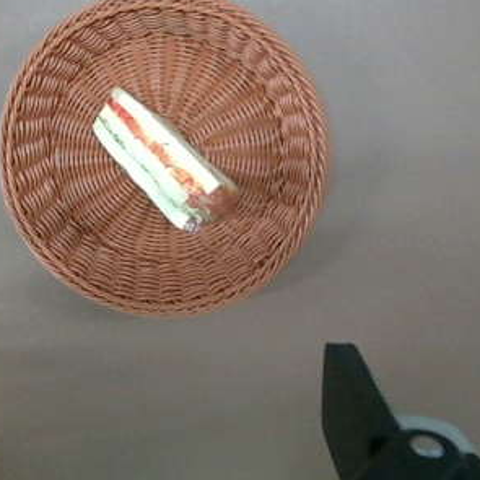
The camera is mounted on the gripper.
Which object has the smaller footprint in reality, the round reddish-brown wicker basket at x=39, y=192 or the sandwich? the sandwich
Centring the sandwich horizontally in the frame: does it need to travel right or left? right
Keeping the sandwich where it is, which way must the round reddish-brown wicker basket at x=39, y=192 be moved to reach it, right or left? right
